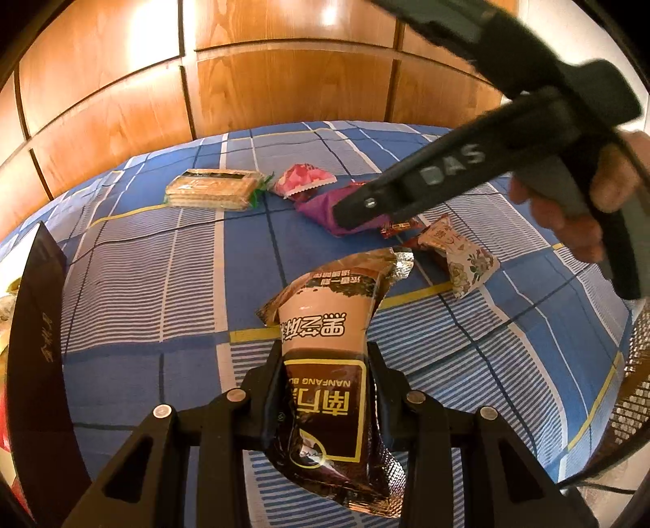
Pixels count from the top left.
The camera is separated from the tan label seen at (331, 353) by 0.09 metres.
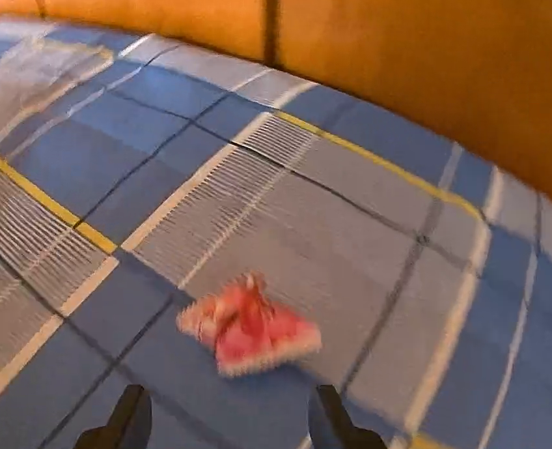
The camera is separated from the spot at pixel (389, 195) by 0.25 metres.
